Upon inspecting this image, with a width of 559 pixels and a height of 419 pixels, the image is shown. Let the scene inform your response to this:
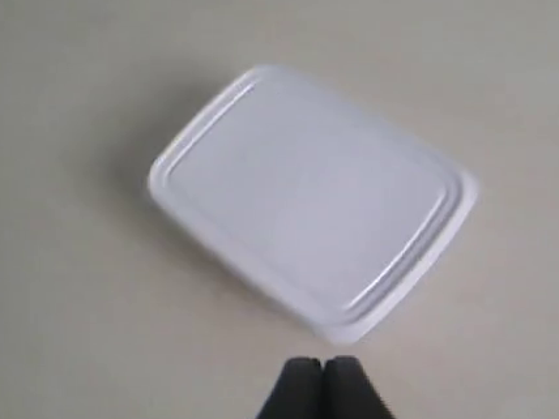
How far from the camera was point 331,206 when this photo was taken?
15.88 inches

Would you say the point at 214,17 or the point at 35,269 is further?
the point at 214,17

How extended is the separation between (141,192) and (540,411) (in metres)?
0.325

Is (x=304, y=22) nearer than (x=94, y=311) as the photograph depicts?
No

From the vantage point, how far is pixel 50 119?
575 mm

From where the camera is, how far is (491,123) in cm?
45.8

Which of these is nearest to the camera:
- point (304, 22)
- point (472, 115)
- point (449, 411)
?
point (449, 411)

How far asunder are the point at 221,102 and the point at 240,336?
0.534 ft

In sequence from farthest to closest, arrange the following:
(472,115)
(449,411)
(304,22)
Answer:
(304,22), (472,115), (449,411)

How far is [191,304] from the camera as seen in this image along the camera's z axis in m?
0.456

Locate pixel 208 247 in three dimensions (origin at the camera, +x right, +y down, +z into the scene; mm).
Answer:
(-45, 24, 411)

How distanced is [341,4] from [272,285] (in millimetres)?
283

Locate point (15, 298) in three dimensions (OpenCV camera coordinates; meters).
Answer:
(-0.198, 0.067, 0.498)

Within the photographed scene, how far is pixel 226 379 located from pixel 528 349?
192 mm

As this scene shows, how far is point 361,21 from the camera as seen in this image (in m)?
0.537

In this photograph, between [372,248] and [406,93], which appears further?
[406,93]

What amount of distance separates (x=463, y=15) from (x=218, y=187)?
0.248 m

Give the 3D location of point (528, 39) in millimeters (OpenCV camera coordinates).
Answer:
(188, -129, 484)

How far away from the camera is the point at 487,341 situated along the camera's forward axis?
1.273ft

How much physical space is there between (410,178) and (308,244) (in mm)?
79

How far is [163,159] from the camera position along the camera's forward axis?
1.454ft

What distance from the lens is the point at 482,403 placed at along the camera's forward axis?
1.221ft

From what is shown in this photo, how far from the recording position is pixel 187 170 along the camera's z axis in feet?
1.434
